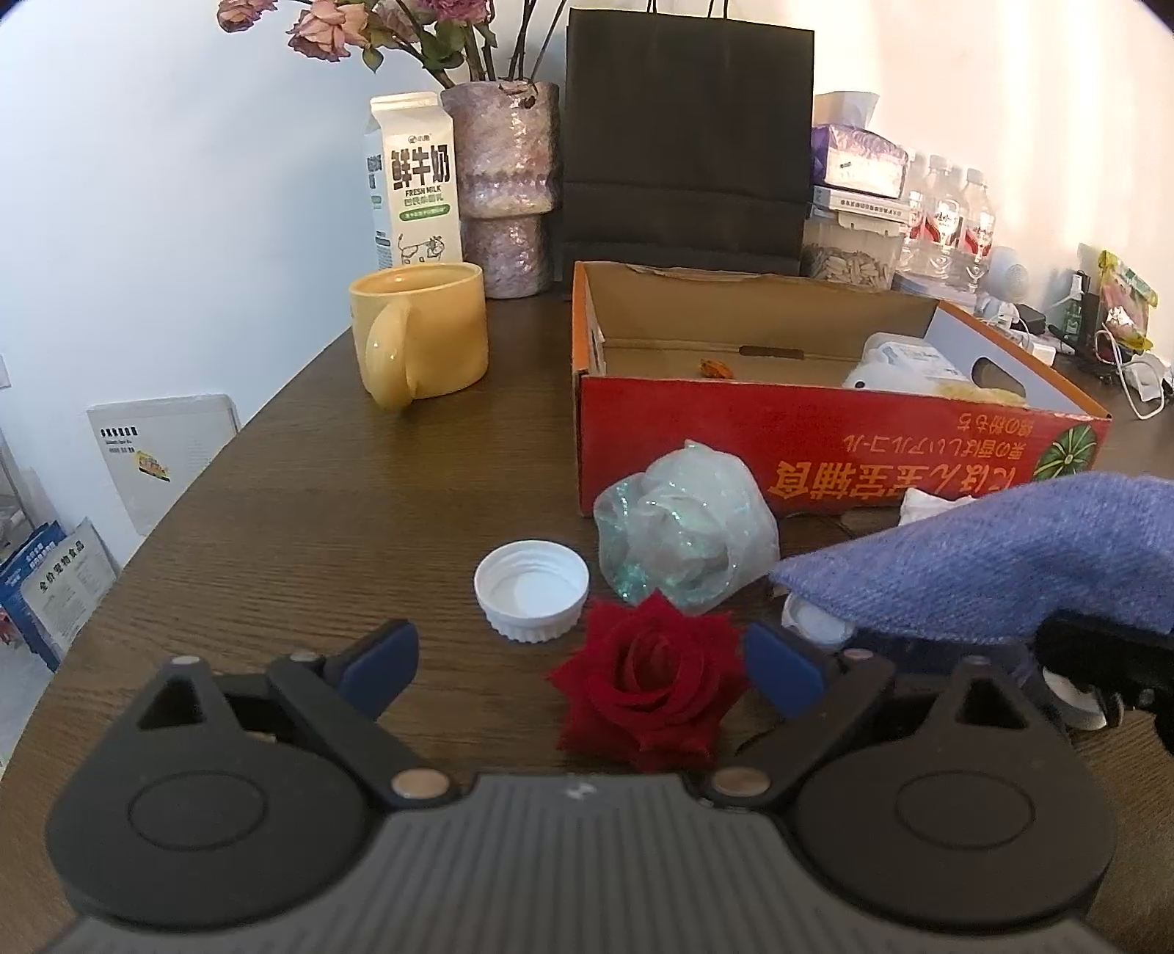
- What's the camera depth reading for the milk carton? Answer in a sentence.
- The estimated depth of the milk carton from the camera is 17.4 inches.
- The white bottle cap less wide than 3 inches? Return a boolean.
- True
- From where the camera stands, is the black paper bag or the yellow mug closer? Answer in a sentence.
- Of the yellow mug and the black paper bag, the one nearer the lens is the yellow mug.
- Say the depth of the open red cardboard box. Answer in a sentence.
- The picture puts the open red cardboard box at a depth of 8.9 inches.
- How far is it from the yellow mug at (417,340) over to the open red cardboard box at (807,448)? Answer in a sentence.
- The open red cardboard box lies at a distance from the yellow mug of about 9.5 inches.
